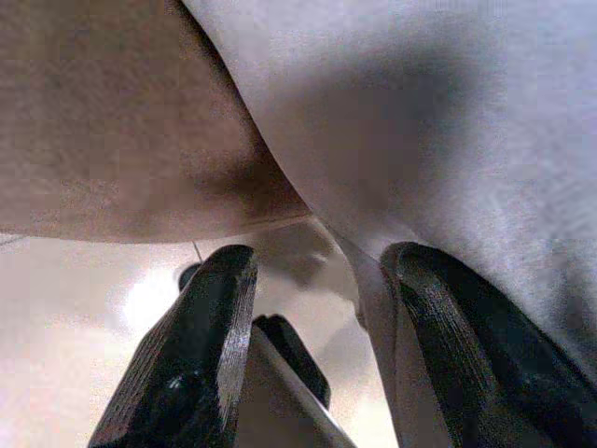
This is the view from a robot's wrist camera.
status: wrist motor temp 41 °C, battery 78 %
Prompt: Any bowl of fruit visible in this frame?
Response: No, none visible.

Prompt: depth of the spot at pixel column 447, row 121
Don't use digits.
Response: Seventy-five millimetres.

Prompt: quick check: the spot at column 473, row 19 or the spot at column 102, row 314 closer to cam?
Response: The spot at column 473, row 19.

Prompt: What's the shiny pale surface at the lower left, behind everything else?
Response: Looks like a glossy floor.

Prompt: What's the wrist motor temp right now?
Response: 41 °C

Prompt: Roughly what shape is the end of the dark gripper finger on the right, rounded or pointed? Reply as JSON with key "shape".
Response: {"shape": "rounded"}

